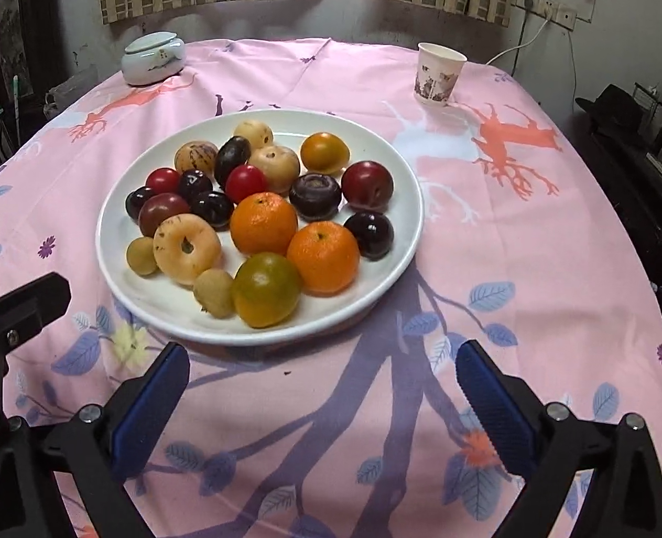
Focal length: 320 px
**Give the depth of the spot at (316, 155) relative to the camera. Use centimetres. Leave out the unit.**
26.1

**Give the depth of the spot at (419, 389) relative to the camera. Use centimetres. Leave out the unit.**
17.8

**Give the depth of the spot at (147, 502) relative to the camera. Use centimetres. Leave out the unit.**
12.1

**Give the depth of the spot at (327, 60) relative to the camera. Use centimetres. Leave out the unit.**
49.8

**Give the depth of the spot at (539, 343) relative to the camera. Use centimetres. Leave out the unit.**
19.1

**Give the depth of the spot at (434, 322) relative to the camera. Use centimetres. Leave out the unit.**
20.5

